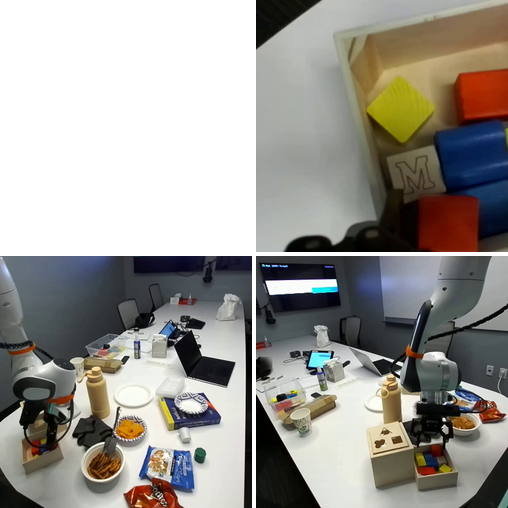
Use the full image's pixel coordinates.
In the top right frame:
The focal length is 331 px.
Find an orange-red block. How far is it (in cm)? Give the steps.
Location: (448, 224)
Endpoints: (419, 225), (478, 225)
Size in pixels = 478 - 419 = 59 px
Real size ≈ 3.0 cm
Depth = focal length · real size / size in pixels = 331 · 3.0 / 59 = 16.8 cm
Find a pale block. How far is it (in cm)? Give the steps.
Location: (415, 173)
Endpoints: (391, 181), (440, 168)
Size in pixels = √((440 - 391)² + (181 - 168)²) = 51 px
Real size ≈ 3.0 cm
Depth = focal length · real size / size in pixels = 331 · 3.0 / 51 = 19.5 cm
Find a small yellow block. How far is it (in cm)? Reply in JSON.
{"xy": [401, 109], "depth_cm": 19.9}
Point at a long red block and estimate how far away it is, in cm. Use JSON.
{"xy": [507, 92], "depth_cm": 20.1}
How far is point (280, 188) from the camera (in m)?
0.224
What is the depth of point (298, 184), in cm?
22.5
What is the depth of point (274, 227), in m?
0.222
